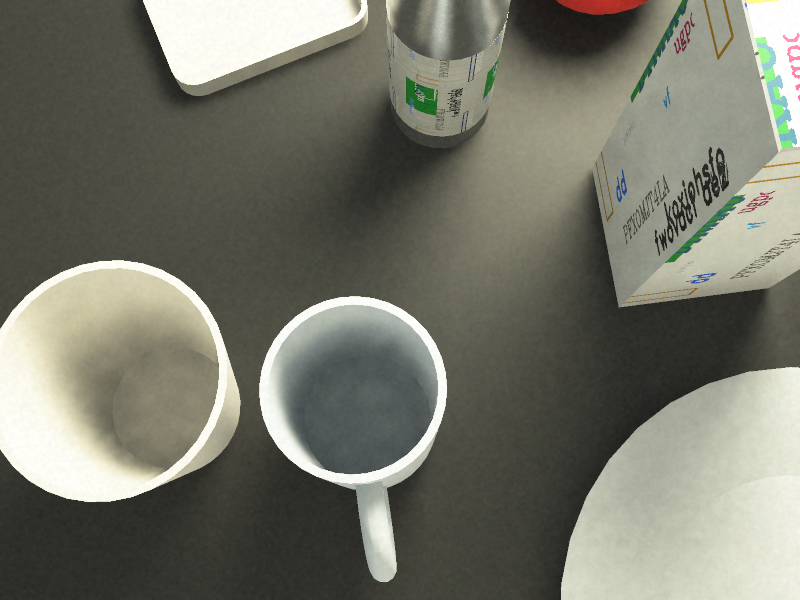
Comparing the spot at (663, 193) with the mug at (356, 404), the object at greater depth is the mug at (356, 404).
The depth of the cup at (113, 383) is 42 centimeters.
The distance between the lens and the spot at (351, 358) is 43 centimeters.
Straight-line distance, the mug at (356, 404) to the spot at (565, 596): 13 centimeters.
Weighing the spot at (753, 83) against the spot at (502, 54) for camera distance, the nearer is the spot at (753, 83).
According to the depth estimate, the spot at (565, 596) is 38 centimeters from the camera.
